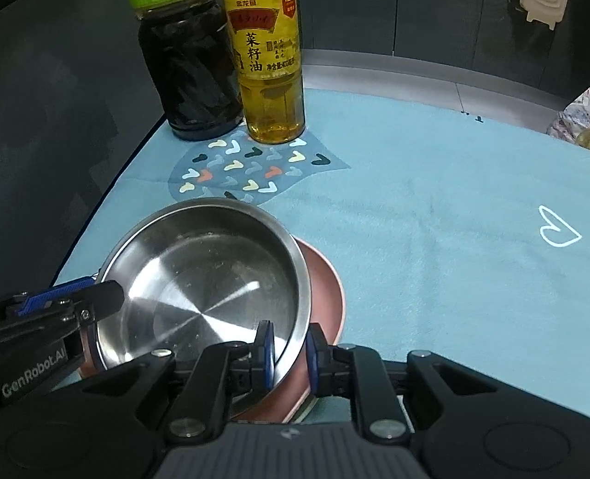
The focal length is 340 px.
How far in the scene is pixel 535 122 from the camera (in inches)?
46.09

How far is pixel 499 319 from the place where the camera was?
198 millimetres

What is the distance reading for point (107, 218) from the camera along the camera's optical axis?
277 millimetres

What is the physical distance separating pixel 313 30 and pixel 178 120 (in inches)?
50.43

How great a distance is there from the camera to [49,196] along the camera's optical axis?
335mm

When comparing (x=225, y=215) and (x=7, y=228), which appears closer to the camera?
(x=225, y=215)

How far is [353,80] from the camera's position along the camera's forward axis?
4.442ft

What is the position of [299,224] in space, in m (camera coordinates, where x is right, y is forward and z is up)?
(0.003, 0.255, 0.011)

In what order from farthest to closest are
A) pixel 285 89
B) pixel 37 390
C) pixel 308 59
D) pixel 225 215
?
pixel 308 59 > pixel 285 89 > pixel 225 215 > pixel 37 390

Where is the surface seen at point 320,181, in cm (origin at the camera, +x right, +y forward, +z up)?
(2.1, 28.0, 4.8)

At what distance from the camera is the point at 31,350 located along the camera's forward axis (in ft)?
0.298

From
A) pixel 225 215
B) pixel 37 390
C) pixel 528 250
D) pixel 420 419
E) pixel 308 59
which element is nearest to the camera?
pixel 420 419

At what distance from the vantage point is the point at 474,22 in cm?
104.2

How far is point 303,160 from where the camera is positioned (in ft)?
0.973

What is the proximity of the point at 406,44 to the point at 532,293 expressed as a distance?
1.385 metres

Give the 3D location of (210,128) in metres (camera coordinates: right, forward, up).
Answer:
(-0.082, 0.315, 0.109)

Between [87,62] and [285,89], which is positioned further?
[87,62]

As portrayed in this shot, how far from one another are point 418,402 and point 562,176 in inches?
13.19

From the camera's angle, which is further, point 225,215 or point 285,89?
point 285,89

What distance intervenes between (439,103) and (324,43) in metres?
0.560

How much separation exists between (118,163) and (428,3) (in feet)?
4.245

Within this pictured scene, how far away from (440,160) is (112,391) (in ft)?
0.987

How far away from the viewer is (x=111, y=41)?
37.0 centimetres
